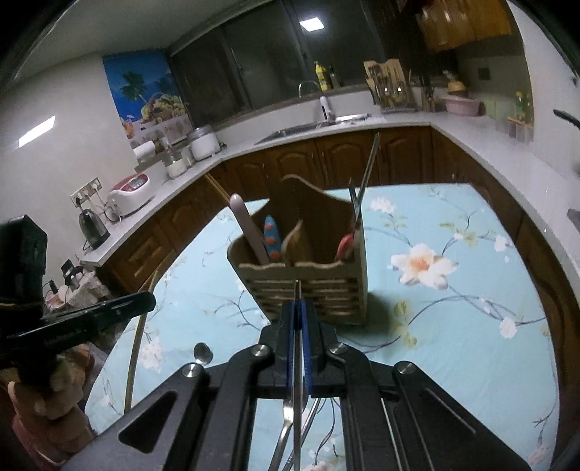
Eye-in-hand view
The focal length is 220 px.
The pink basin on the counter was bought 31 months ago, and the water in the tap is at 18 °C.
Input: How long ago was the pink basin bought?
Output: The pink basin was bought 31 months ago.
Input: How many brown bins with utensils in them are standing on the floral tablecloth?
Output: Just one
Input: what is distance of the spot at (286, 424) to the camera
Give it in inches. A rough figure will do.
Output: 8 inches.
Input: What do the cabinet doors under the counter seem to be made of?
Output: They seem to be made of dark brown wood.
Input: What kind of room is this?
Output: It is a kitchen with countertops running along the walls.
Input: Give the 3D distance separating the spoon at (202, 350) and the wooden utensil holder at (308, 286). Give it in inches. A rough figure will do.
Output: 8 inches.
